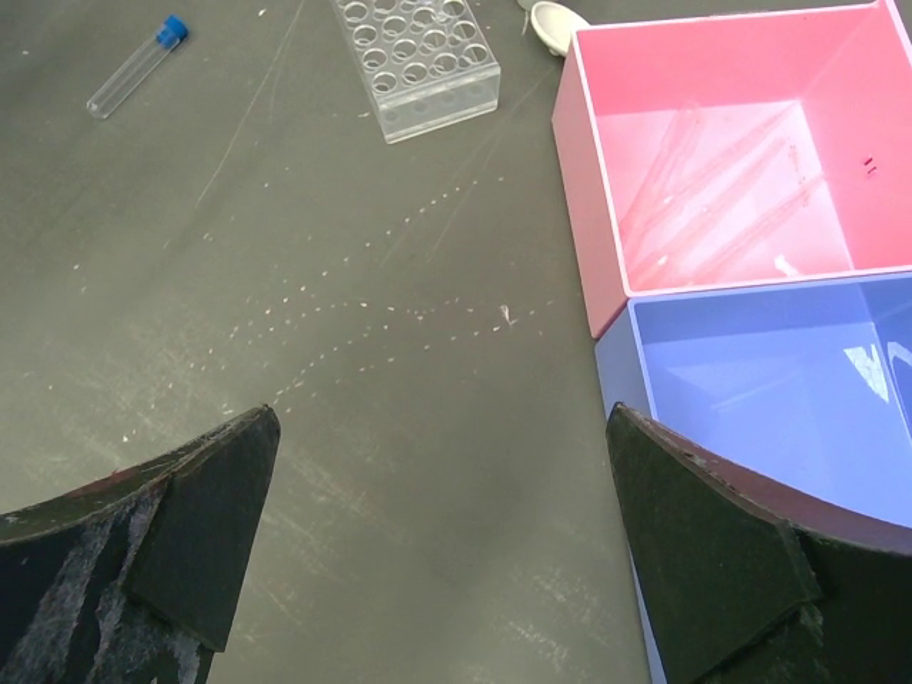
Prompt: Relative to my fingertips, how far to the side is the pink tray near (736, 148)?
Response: Right by 7.0 in.

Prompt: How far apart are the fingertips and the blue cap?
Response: 14.3 in.

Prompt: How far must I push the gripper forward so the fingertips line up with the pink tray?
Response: 9.2 in.

